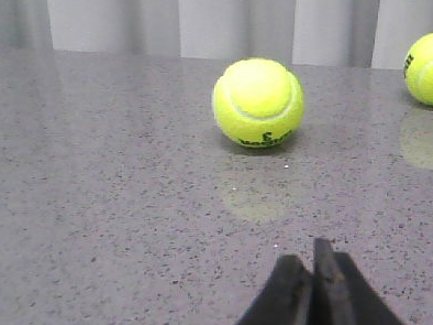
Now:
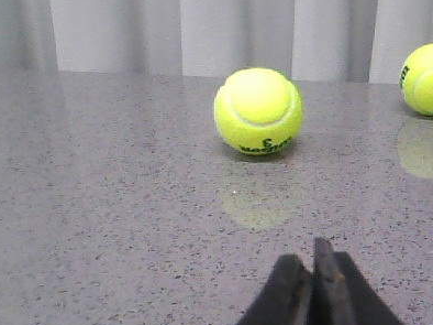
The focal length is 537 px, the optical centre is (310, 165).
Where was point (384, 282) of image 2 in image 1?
[385, 291]
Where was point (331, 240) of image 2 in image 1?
[332, 243]
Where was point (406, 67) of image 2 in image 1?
[410, 56]
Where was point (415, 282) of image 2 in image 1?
[418, 291]
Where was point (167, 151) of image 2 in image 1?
[165, 142]
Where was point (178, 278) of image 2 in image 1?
[175, 283]
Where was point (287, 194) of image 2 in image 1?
[287, 192]
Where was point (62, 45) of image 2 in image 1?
[57, 25]
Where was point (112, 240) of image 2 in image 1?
[108, 240]
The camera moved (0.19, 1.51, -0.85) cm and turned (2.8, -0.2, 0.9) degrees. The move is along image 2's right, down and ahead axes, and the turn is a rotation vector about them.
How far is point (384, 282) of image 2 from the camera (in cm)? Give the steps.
Match in image 1: (385, 291)
Lens distortion: small
Corrected for the turn = (385, 291) rotated by (-2.8, 0.2, -0.9) degrees = (390, 318)
Parallax in y = 318 - 282 = 36 px
Pixels from centre = 318 - 165 = 153 px
Depth = (focal length × move down - pixels from centre × move ahead) / parallax = (537 × 1.51 - 153 × (-0.85)) / 36 = (810.87 - (-130.05)) / 36 = 940.92 / 36 = 26.1 cm
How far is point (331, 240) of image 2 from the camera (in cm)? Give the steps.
Match in image 1: (332, 243)
Lens distortion: small
Corrected for the turn = (332, 243) rotated by (-2.8, 0.2, -0.9) degrees = (336, 270)
Parallax in y = 270 - 240 = 30 px
Pixels from centre = 270 - 165 = 105 px
Depth = (focal length × move down - pixels from centre × move ahead) / parallax = (537 × 1.51 - 105 × (-0.85)) / 30 = (810.87 - (-89.25)) / 30 = 900.12 / 30 = 30.0 cm
